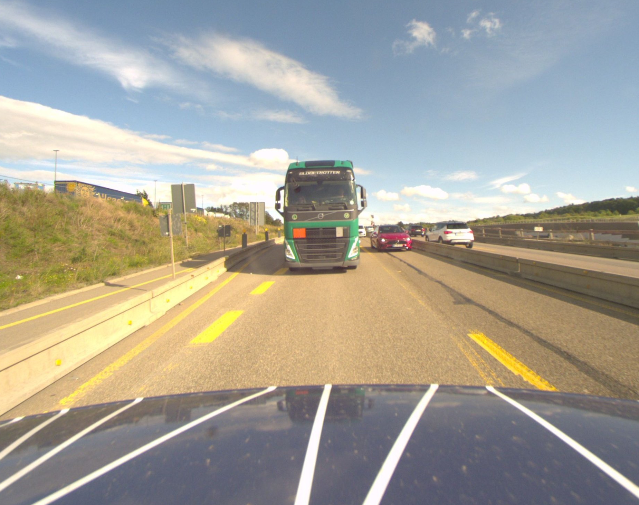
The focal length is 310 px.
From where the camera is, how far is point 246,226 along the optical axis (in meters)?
50.0

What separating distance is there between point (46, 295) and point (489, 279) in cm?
1123

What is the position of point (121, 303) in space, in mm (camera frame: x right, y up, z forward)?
(-4530, -1144, 7490)

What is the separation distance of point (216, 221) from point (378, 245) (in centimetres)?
2745

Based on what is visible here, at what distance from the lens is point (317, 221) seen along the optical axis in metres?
9.50

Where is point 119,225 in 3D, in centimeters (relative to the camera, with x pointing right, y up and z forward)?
(-1229, 170, 1973)

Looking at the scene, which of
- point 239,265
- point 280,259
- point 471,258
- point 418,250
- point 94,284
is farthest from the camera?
point 418,250

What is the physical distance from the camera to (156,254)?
43.6ft

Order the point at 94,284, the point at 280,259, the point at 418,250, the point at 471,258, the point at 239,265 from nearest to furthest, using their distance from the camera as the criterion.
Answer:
the point at 94,284, the point at 471,258, the point at 239,265, the point at 280,259, the point at 418,250

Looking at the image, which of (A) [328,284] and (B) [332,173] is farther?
(B) [332,173]

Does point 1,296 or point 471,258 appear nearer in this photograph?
point 1,296

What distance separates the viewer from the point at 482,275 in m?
9.24

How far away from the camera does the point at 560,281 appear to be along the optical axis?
6.66m

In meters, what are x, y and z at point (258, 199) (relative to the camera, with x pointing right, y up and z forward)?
(-7.65, 6.77, 39.80)

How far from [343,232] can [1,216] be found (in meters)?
13.4

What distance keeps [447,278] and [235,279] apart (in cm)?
654

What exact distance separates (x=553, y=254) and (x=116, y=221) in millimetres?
25156

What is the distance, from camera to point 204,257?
17700 mm

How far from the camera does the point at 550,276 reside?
22.9 ft

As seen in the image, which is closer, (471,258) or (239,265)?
(471,258)

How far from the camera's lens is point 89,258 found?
1219cm

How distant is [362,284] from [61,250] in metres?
13.0

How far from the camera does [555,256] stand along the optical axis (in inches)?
552
